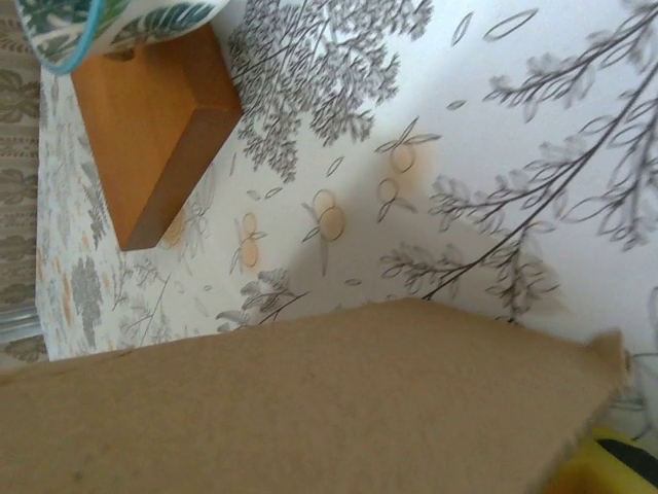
**Turning the photo 90 degrees so its left edge becomes the bottom, would the reddish-brown wooden block at (143,135) be below or above the gripper?**
below

**If this photo were rotated a quarter turn anticlockwise, which part would the reddish-brown wooden block at (143,135) end up in, top or bottom?**
bottom

